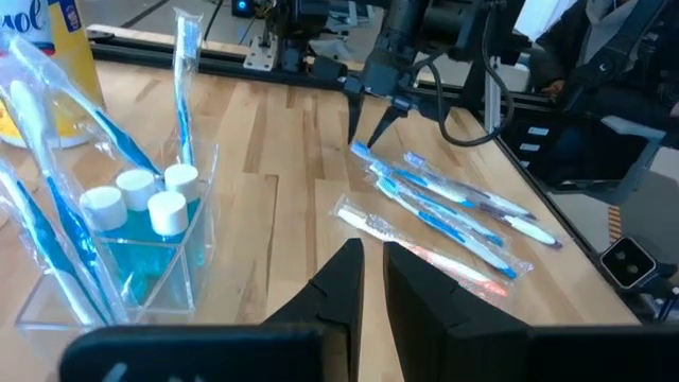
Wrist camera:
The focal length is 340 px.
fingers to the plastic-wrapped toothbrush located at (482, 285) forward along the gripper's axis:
19.0 cm
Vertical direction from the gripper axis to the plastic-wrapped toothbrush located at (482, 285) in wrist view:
Down
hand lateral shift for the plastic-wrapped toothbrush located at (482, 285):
Right 12.7 cm
